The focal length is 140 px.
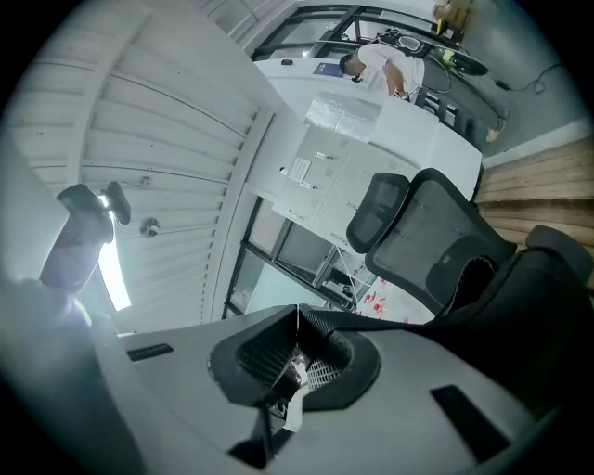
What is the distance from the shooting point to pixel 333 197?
1139 millimetres

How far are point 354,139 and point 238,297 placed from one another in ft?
10.764

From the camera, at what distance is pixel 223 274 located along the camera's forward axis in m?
2.455

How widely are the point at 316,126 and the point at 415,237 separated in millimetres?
1227

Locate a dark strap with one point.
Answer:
[264, 434]

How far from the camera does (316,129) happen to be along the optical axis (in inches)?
43.12

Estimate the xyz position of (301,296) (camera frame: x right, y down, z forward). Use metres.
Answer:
(0.051, 0.981, 2.208)

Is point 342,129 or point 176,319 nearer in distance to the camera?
point 342,129

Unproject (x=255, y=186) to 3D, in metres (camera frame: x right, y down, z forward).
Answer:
(-0.605, -0.728, 1.894)

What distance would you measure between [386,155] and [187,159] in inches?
77.36

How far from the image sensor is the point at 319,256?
2094mm

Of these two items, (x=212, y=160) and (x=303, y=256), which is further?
(x=303, y=256)

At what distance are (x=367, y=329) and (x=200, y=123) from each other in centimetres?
196.0

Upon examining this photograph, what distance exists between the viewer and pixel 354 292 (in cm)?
196.2

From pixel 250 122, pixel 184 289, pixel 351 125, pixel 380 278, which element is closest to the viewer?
pixel 351 125

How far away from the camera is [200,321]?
2.824m

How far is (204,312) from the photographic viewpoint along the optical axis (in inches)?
106.85

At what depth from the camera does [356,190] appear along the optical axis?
1067mm
